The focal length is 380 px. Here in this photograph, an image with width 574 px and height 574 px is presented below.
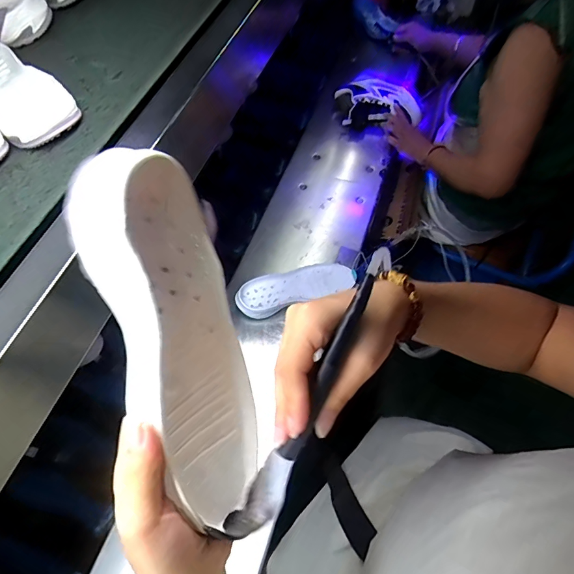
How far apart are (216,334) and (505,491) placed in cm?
21.0

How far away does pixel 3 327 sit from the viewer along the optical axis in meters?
0.30

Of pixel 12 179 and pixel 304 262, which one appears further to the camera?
pixel 304 262

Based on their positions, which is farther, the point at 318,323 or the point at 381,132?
the point at 381,132

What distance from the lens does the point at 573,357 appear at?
0.27 metres

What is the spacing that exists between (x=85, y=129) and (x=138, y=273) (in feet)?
0.94

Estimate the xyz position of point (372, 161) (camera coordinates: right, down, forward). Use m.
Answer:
(0.198, -0.291, 0.892)

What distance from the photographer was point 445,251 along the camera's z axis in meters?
0.58

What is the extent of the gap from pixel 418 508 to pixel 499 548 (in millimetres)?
105

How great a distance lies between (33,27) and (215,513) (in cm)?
57.5

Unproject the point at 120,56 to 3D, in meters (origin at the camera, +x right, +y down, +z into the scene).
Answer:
(-0.204, -0.280, 0.469)

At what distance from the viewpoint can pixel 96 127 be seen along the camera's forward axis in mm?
405

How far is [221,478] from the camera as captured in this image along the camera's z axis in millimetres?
243

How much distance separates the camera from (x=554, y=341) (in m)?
0.28

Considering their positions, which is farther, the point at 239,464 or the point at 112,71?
the point at 112,71

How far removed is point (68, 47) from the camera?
0.47m

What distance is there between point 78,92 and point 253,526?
0.47m

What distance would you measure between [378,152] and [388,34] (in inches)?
10.85

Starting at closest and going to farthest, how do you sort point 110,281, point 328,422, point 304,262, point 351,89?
point 110,281 < point 328,422 < point 304,262 < point 351,89

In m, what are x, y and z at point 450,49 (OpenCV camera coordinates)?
(0.406, -0.592, 0.958)

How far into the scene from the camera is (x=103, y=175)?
0.698ft

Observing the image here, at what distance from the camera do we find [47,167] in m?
0.38

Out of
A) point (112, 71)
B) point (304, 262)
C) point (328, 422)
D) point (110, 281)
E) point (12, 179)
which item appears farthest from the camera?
point (304, 262)
